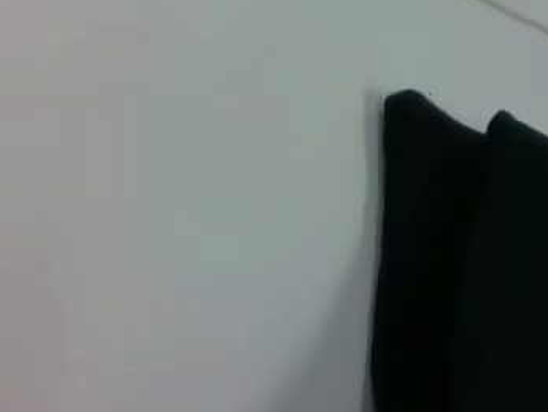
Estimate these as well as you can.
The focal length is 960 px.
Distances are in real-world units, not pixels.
Between the spot at (83, 13) and the spot at (246, 191), how far is it? approx 2.7 in
Verify: the spot at (83, 13) has smaller depth from the camera than the spot at (138, 360). (yes/no) no
Say how far the spot at (119, 13) is from the spot at (175, 296). It comes to 3.7 in.
What's the distance between the spot at (483, 376) and the spot at (448, 342)? I get 0.5 in.
